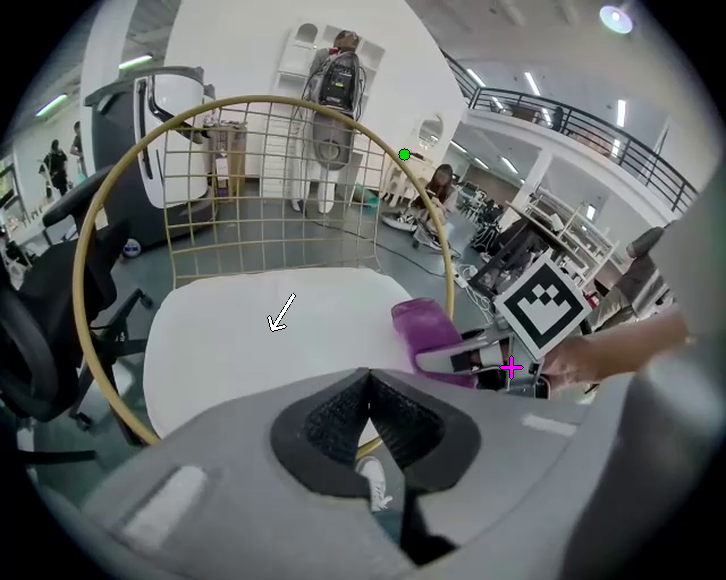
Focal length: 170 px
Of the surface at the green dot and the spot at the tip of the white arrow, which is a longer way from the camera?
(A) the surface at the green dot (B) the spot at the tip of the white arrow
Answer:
(A)
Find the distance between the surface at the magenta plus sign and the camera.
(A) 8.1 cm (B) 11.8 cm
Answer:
(B)
